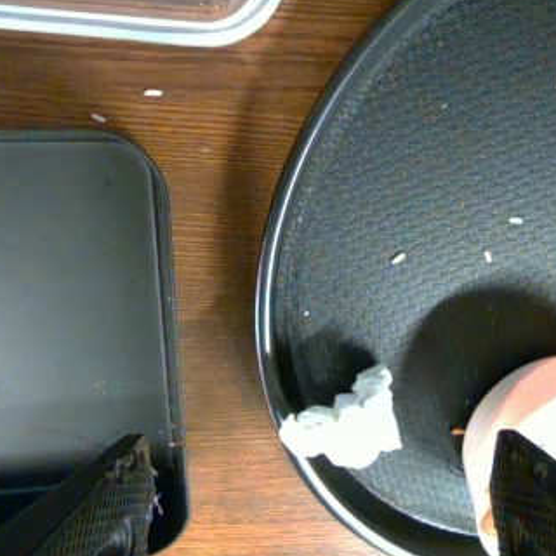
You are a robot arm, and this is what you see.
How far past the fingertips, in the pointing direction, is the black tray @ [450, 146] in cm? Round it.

Roughly 18 cm.

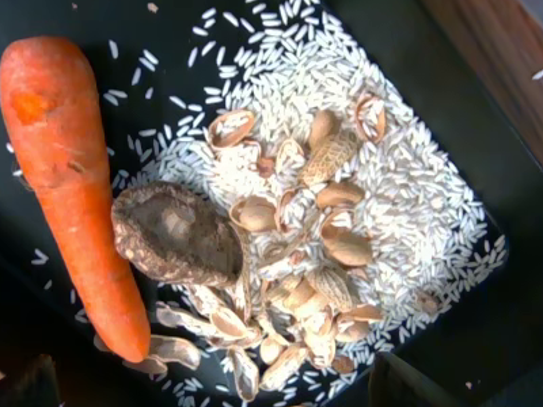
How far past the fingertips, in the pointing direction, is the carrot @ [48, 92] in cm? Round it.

Roughly 7 cm.

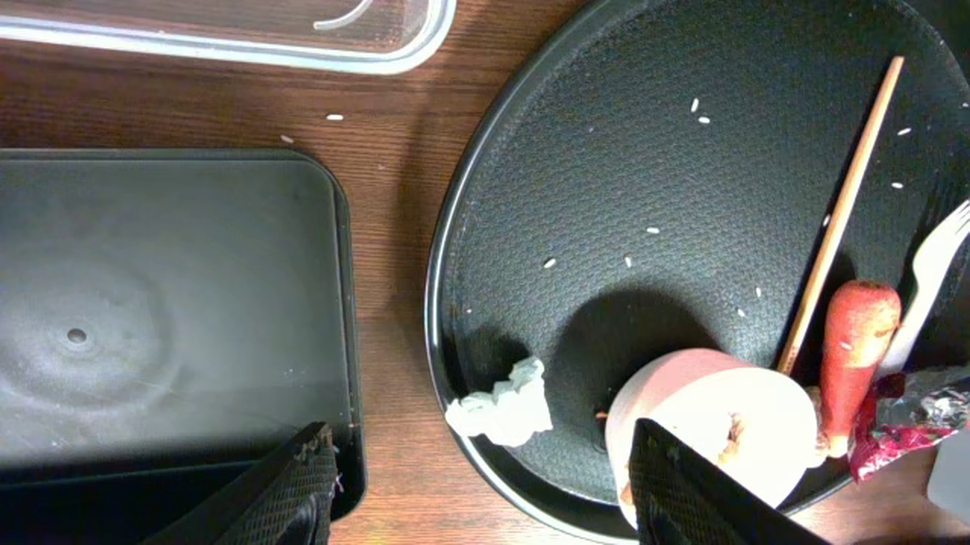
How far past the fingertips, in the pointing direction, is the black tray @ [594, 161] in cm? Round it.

Roughly 18 cm.

